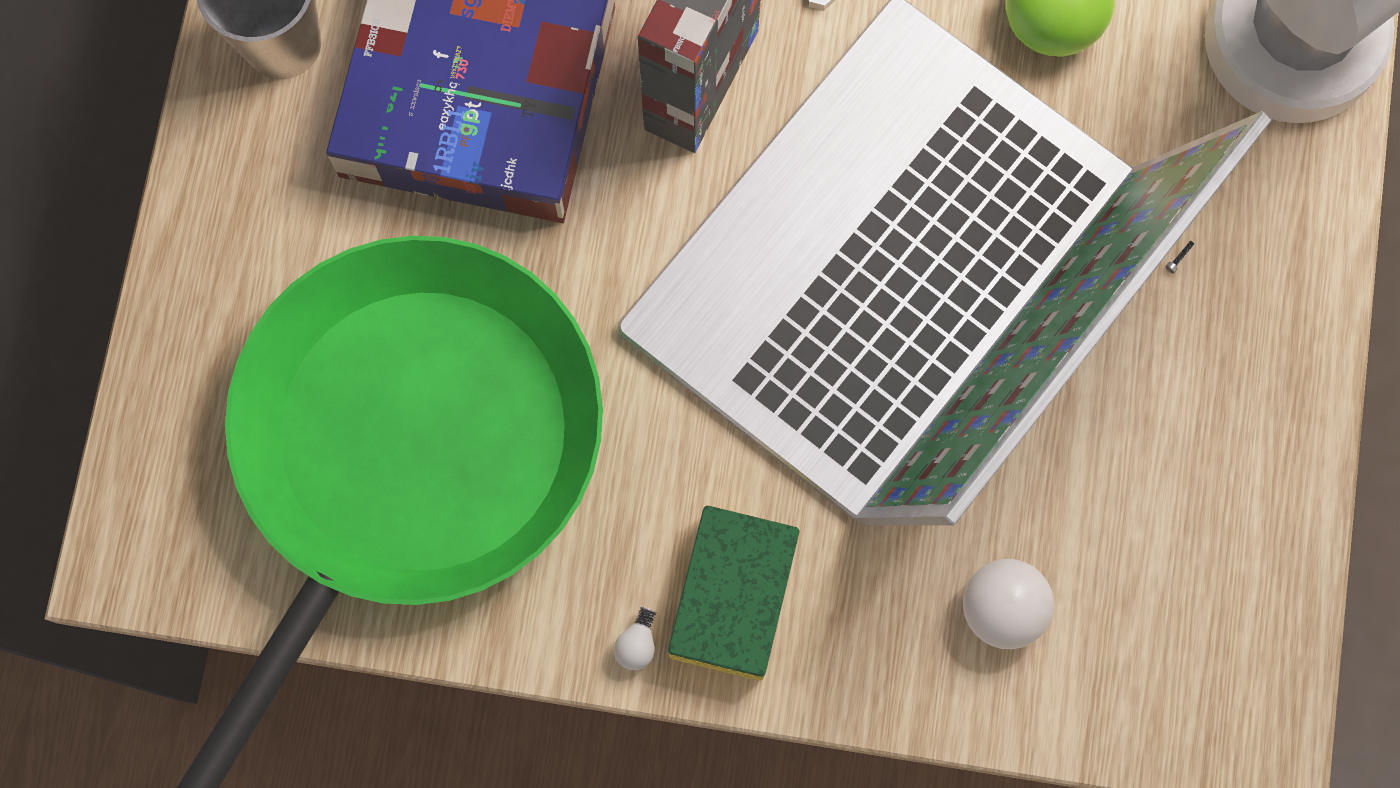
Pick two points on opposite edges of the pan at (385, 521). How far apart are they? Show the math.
Physical span ≈ 19.5 cm
Edge pixels: (244, 503), (549, 543)
Span in the image = √((549 - 244)² + (543 - 503)²) = 308 px
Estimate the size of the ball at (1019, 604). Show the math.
Physical span ≈ 5.5 cm
Edge pixels: (963, 604), (1053, 604)
Span in the image = 1053 - 963 = 90 px
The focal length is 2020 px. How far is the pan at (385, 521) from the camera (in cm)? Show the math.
Depth = focal length · physical span / span in the image = 2020 · 19.5 / 308 = 127.9 cm
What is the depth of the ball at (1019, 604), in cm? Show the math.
Depth = focal length · physical span / span in the image = 2020 · 5.5 / 90 = 123.4 cm
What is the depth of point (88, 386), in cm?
169.4
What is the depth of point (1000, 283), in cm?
133.8
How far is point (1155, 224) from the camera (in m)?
1.192
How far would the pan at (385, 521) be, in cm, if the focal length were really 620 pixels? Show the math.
Depth = focal length · physical span / span in the image = 620 · 19.5 / 308 = 39.3 cm
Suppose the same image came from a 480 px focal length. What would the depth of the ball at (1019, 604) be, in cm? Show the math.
Depth = focal length · physical span / span in the image = 480 · 5.5 / 90 = 29.3 cm
